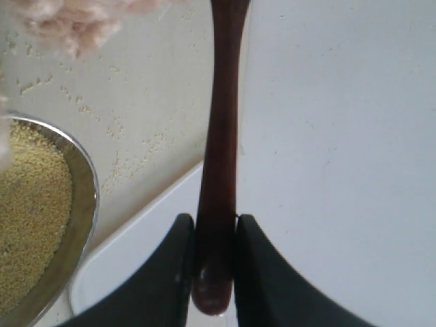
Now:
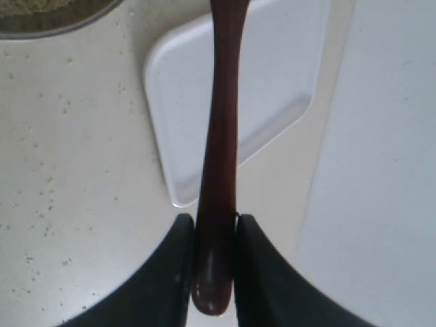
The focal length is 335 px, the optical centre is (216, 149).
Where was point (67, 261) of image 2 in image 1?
out of view
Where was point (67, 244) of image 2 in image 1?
out of view
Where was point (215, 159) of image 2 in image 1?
moved
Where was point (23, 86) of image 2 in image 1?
out of view
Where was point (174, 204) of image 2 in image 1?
out of view
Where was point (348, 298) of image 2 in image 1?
out of view
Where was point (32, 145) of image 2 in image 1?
out of view
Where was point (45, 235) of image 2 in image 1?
out of view
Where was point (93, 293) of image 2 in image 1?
out of view
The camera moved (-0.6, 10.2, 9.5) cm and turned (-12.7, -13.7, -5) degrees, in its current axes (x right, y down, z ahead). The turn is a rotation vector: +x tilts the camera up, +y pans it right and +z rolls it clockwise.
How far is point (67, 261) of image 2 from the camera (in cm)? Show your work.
Match in image 1: out of view, so can't triangulate
Depth ≈ 28.8 cm
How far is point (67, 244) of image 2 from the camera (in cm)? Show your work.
Match in image 1: out of view, so can't triangulate
Depth ≈ 27.9 cm
